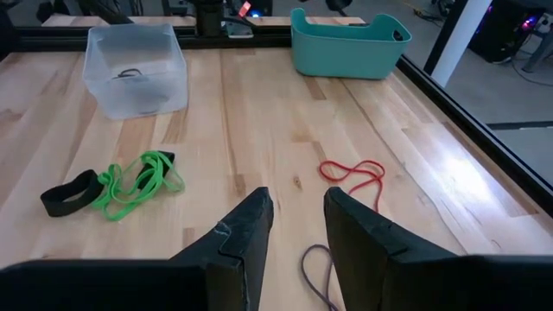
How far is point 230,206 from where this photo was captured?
29.9cm

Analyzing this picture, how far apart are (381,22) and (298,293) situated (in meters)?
0.528

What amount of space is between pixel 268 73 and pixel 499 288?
501mm

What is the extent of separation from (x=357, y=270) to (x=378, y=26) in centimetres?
58.9

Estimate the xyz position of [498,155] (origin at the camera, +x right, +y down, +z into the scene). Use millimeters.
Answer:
(298, 3, 372)

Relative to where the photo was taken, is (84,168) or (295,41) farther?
(295,41)

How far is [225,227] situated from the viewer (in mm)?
72

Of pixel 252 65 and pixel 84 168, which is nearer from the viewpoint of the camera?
pixel 84 168

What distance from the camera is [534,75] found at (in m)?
2.443

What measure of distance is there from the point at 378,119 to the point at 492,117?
80.06 inches

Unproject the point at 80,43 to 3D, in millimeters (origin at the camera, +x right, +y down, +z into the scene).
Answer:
(-365, -205, 522)

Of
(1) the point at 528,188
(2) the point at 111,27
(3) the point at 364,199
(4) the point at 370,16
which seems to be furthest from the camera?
(4) the point at 370,16

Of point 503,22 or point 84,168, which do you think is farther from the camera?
point 503,22

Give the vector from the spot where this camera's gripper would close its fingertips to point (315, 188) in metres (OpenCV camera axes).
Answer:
(0.036, 0.023, 0.214)

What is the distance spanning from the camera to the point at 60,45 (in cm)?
51.6

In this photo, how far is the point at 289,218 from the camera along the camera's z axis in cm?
29.1

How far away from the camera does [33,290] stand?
0.111 feet

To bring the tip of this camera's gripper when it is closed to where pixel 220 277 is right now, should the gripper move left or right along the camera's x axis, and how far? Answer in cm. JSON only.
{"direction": "left", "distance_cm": 1.8}

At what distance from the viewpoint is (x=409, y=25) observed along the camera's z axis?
10.108ft

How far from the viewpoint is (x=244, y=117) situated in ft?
1.345

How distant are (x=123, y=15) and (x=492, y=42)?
3.157 meters

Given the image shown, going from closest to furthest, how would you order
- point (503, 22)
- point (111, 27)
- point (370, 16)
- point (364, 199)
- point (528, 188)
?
point (364, 199) < point (528, 188) < point (111, 27) < point (503, 22) < point (370, 16)

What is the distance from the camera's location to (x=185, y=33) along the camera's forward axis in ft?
1.893

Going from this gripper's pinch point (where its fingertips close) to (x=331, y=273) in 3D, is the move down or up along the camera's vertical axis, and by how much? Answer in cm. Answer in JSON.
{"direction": "down", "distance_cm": 9.0}

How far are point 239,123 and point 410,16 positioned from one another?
12.052 ft

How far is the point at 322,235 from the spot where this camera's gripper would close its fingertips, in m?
0.186

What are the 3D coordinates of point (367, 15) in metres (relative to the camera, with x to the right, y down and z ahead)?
(1.071, -1.592, 3.237)
